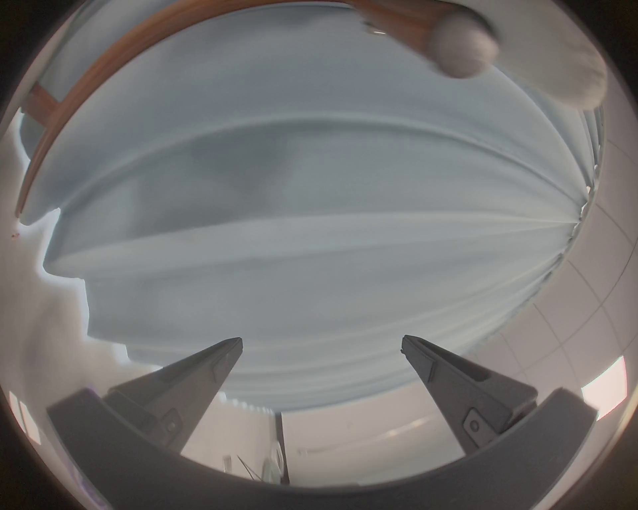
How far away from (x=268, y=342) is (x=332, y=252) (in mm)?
178

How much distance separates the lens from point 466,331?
583mm

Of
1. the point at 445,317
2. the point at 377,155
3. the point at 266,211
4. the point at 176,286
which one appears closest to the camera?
the point at 266,211

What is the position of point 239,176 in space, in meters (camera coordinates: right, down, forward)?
(-0.076, -0.076, 0.150)

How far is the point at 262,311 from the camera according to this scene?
25.5 cm

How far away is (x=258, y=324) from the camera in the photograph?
9.90 inches

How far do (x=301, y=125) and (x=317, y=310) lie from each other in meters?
0.26

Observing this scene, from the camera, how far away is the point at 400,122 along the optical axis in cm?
18.8

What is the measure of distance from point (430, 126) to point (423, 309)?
310 millimetres

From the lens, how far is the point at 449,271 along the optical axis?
11.81 inches

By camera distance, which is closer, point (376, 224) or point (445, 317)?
point (376, 224)

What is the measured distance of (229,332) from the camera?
0.801 feet

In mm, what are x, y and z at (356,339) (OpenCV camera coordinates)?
(94, 206, 392)

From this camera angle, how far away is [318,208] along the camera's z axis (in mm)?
149

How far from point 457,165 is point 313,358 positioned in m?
0.47

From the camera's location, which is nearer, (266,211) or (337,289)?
(266,211)

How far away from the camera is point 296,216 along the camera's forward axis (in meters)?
0.15

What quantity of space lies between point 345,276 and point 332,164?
0.17m

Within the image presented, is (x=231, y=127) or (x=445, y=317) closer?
(x=231, y=127)

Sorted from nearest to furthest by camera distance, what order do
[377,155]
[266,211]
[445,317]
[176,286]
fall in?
[266,211], [377,155], [176,286], [445,317]

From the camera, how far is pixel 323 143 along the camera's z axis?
168 millimetres

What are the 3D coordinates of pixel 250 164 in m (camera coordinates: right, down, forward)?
(-0.068, -0.090, 0.154)

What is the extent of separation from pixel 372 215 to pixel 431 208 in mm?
73
